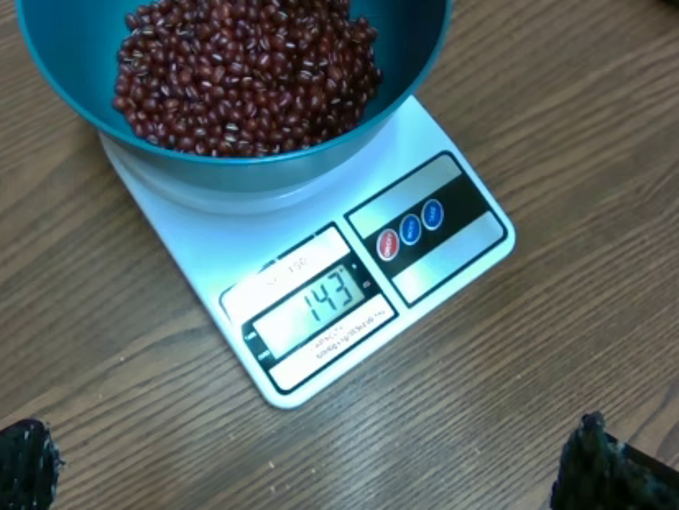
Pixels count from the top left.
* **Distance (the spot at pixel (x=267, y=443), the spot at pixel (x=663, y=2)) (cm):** 36.9
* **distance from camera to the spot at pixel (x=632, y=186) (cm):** 31.1
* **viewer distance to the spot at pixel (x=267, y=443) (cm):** 24.7
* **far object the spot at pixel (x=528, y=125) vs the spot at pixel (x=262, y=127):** spot at pixel (x=528, y=125)
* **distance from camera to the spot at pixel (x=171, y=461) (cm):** 24.0
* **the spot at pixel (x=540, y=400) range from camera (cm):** 26.7
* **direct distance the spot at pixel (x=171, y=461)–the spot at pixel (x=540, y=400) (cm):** 18.0
